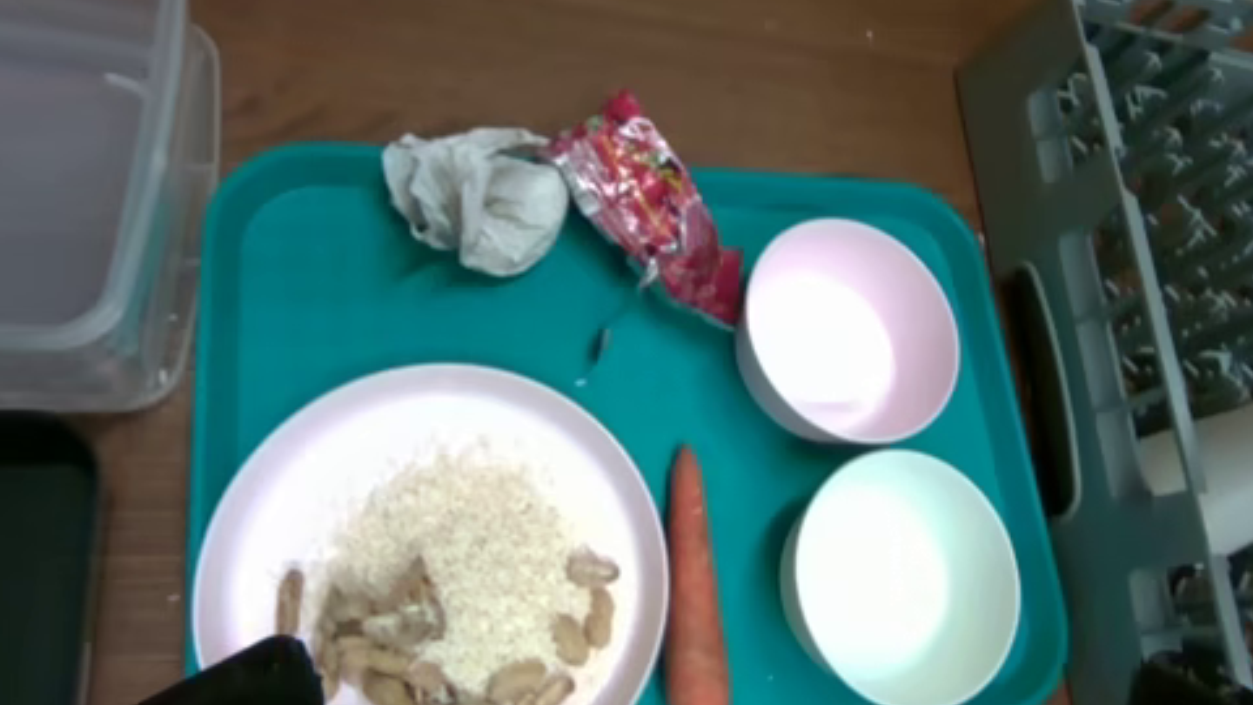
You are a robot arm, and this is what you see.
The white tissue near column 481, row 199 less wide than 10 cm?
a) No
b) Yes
b
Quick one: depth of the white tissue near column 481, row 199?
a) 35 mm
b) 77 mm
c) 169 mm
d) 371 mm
d
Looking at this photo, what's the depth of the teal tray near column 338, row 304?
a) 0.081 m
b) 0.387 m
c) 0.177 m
b
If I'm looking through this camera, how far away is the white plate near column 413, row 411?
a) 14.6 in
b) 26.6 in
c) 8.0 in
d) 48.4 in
a
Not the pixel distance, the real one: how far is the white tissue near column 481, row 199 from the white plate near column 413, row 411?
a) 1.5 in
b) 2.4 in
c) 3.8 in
c
